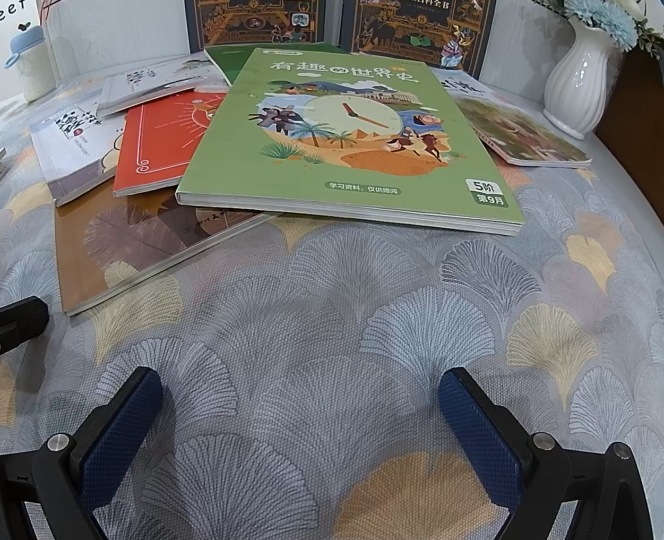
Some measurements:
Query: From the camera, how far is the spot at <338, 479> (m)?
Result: Depth: 0.087 m.
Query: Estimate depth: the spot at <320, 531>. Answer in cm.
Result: 7.6 cm or so.
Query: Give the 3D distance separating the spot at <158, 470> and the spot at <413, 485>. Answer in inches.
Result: Best guess: 3.3 in.
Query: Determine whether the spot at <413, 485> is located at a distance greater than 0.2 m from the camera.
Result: no
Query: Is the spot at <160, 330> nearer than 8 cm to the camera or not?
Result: no
